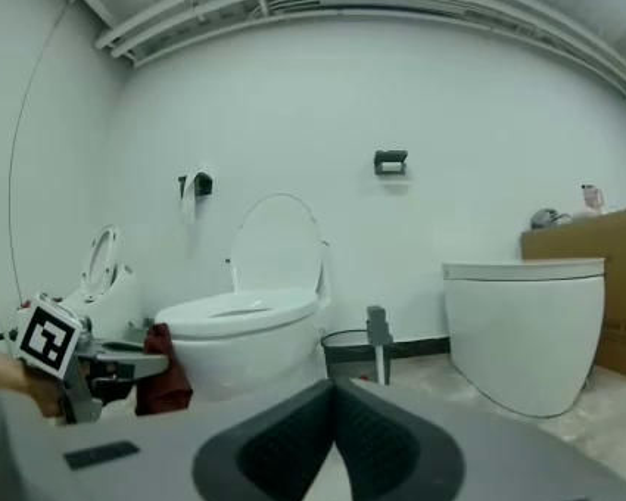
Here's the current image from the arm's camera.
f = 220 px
closer to camera (the point at x=215, y=117 vs the point at x=285, y=236):
the point at x=285, y=236
the point at x=426, y=111 → the point at x=307, y=123 length:
2.5 feet
direct distance the point at x=380, y=128–the point at x=215, y=117:
3.6 feet
the point at x=199, y=245 depth:
4.2 feet
the point at x=226, y=237 distance from viewpoint:
4.2 feet
